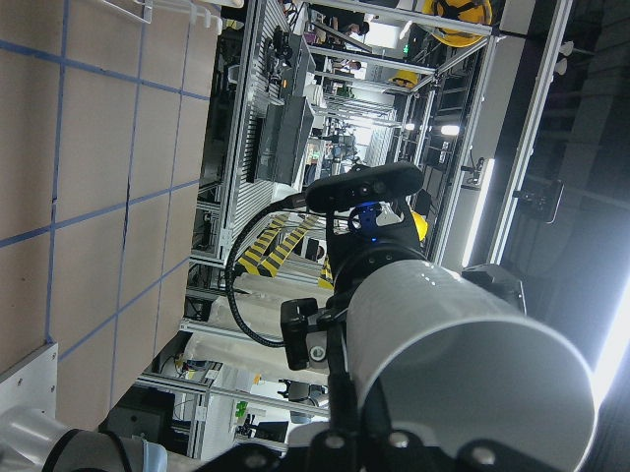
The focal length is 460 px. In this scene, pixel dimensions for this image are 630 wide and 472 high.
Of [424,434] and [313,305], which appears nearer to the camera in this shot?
[424,434]

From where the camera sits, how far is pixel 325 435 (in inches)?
4.52

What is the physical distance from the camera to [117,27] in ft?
2.456

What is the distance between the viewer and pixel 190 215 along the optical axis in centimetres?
134.7

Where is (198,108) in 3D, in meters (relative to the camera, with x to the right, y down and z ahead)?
(-0.322, -0.349, 1.233)

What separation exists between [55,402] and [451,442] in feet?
2.565

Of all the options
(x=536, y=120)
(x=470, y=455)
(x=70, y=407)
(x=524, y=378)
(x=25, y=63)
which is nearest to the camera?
(x=470, y=455)

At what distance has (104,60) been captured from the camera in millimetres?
732

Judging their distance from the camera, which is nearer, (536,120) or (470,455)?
(470,455)

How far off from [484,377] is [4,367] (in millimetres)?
682

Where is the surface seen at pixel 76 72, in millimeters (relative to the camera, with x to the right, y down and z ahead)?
(-352, -242, 664)

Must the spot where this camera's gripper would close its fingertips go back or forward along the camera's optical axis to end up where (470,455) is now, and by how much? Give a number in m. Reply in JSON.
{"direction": "back", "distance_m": 0.055}

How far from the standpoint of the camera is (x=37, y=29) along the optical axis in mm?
565

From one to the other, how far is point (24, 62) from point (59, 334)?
17.06 inches

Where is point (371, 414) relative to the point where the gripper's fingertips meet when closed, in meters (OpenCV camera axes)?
(0.003, -0.008, -0.031)

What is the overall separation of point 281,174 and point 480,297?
6.464 ft

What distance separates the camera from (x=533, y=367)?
0.540ft

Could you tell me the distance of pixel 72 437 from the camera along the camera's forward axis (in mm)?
620

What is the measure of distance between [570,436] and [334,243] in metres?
0.214

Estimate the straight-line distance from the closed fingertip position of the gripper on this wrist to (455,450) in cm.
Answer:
5.4

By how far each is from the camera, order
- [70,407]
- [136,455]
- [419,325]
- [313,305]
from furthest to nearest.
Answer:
1. [70,407]
2. [136,455]
3. [313,305]
4. [419,325]

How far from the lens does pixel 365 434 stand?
124 mm

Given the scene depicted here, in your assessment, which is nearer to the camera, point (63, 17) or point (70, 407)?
point (63, 17)

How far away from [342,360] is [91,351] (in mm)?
842

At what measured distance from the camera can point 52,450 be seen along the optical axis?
60.2 centimetres

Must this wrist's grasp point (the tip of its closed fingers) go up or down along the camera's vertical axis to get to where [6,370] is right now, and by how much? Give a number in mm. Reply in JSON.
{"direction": "down", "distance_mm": 128}

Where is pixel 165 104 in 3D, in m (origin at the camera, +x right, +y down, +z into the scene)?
(-0.336, -0.295, 1.011)
